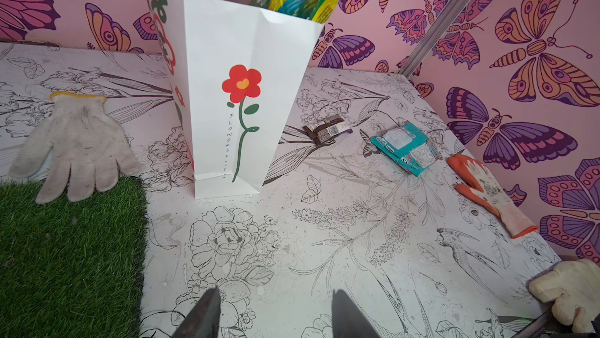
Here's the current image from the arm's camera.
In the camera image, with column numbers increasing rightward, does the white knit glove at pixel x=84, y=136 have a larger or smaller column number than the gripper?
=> smaller
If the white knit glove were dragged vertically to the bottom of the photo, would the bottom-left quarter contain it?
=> yes
